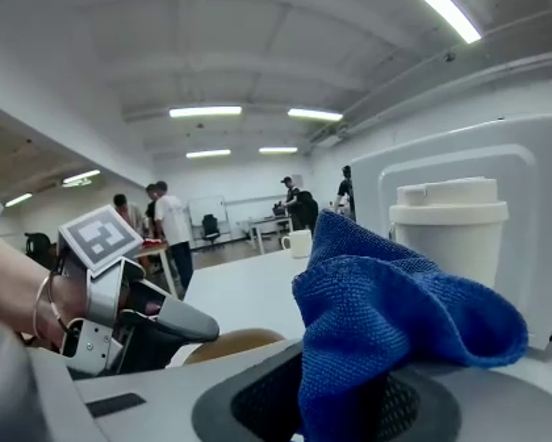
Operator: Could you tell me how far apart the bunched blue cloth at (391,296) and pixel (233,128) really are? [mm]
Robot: The distance of the bunched blue cloth at (391,296) from pixel (233,128) is about 5465 millimetres.
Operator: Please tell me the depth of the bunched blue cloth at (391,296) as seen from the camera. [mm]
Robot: The distance from the camera to the bunched blue cloth at (391,296) is 64 millimetres.
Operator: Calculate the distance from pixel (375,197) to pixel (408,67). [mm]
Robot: Measured in 3D, the distance from pixel (375,197) to pixel (408,67) is 4311 millimetres.
